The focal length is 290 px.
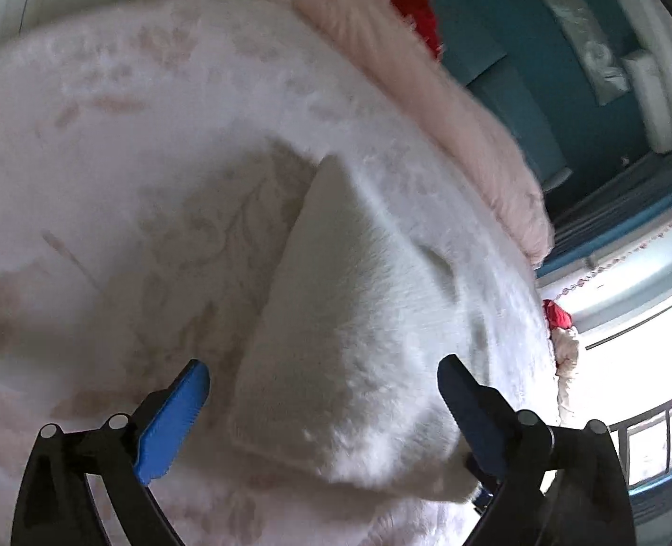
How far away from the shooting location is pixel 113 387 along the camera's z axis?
0.102 m

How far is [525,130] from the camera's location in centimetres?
143.3

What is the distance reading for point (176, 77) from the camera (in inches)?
8.01

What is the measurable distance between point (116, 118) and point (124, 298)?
14.3cm

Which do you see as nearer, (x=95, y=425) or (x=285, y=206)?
(x=95, y=425)

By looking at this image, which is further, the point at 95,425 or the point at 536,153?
the point at 536,153

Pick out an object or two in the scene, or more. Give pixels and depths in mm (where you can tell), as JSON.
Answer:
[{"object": "pale pink patterned bedspread", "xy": [109, 133], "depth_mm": 141}, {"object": "fluffy pink blanket", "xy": [455, 109], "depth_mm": 776}, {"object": "cream knitted garment", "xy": [350, 309]}, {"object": "bright window", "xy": [629, 370]}]

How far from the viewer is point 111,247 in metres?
0.127

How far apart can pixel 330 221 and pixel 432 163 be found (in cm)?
55.5

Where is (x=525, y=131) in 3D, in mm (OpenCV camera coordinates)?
(1250, -925, 1436)

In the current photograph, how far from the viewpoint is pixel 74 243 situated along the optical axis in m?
0.110

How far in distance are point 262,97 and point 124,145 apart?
187 millimetres

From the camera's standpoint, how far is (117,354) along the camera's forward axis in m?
0.110

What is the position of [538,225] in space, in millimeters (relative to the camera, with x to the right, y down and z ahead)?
(1105, -258, 1283)

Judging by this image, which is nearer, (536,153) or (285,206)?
(285,206)

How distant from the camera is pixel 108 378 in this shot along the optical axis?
0.102m

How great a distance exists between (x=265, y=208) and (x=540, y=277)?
2290mm

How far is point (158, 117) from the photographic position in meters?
0.176
